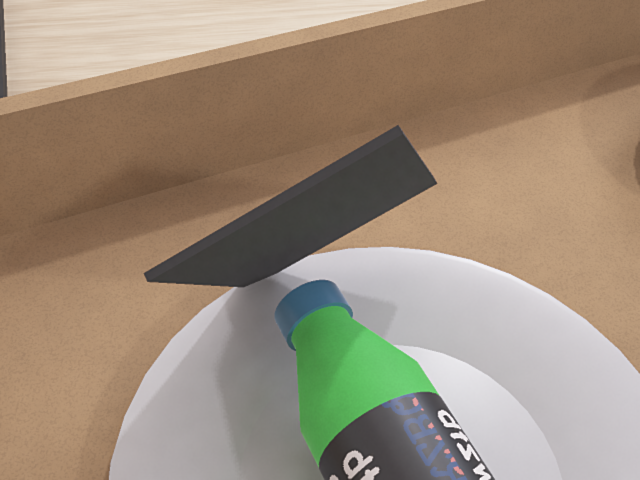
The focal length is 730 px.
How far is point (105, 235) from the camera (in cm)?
37.5
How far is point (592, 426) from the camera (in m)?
0.301
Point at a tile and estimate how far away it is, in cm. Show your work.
Location: (303, 217)
Edges: (189, 284), (417, 154)
Size in pixels = √((417 − 189)² + (284 − 154)²) = 262 px
True size ≈ 10.0 cm
Distance = focal length × true size ÷ size in pixels = 730 × 10.0 ÷ 262 = 27.9 cm
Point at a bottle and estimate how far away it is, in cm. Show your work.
Location: (367, 398)
Edges: (306, 442), (420, 367)
Size in pixels = √((420 − 306)² + (442 − 367)²) = 136 px
True size ≈ 4.9 cm
Distance = focal length × true size ÷ size in pixels = 730 × 4.9 ÷ 136 = 26.3 cm
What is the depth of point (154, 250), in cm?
36.9
